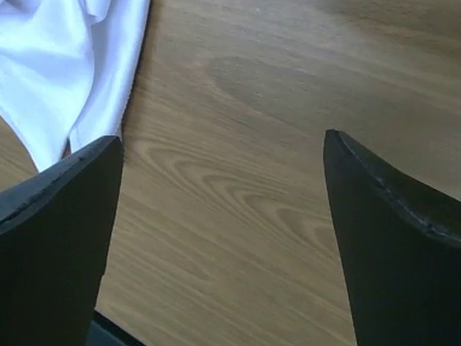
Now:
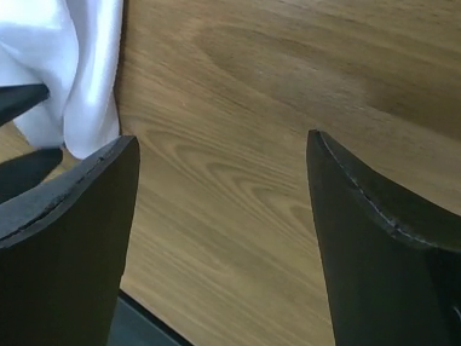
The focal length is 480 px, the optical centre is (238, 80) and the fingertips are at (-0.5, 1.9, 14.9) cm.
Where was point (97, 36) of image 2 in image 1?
[115, 65]
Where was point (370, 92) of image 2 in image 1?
[348, 108]
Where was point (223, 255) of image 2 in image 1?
[210, 263]
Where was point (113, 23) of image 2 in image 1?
[132, 54]
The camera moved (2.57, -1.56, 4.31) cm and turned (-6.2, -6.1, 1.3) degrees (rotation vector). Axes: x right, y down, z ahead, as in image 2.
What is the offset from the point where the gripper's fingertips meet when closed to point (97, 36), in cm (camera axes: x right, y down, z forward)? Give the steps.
Match in image 1: (115, 65)
Lens distortion: small
With the camera's turn undone = (115, 65) rotated by (6.2, 6.1, -1.3) degrees = (167, 16)
Parallax in x = 167 - 97 = 70 px
Pixels from centre = 167 - 238 = -71 px
Depth = (focal length * move right - pixels from centre * move ahead) / parallax = (480 * 2.57 - (-71) * 4.31) / 70 = (1233.6 - (-306.01)) / 70 = 1539.61 / 70 = 22.0 cm
Right of the camera = (x - centre x) * depth / focal length = (97 - 238) * 22.0 / 480 = -6.5 cm
Down from the camera = (y - centre y) * depth / focal length = (36 - 80) * 22.0 / 480 = -2.0 cm
Offset = (right, down, depth) - fingertips = (-6.5, -2.0, 22.0) - (-0.5, 1.9, 14.9) = (-6.0, -3.9, 7.1) cm
Between the fingers? no
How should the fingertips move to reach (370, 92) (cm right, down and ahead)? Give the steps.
Match in image 1: (348, 108)
Lens distortion: small
With the camera's turn undone = (348, 108) rotated by (6.2, 6.1, -1.3) degrees = (403, 53)
Parallax in y = 53 - 92 = -39 px
Pixels from centre = 53 - 80 = -27 px
Depth = (focal length * move down - pixels from centre * move ahead) / parallax = (480 * (-1.56) - (-27) * 4.31) / (-39) = (-748.8 - (-116.37)) / (-39) = -632.43 / (-39) = 16.2 cm
Right of the camera = (x - centre x) * depth / focal length = (370 - 238) * 16.2 / 480 = 4.5 cm
Down from the camera = (y - centre y) * depth / focal length = (92 - 80) * 16.2 / 480 = 0.4 cm
Offset = (right, down, depth) - fingertips = (4.5, 0.4, 16.2) - (-0.5, 1.9, 14.9) = (5.0, -1.5, 1.3) cm
Between the fingers? no
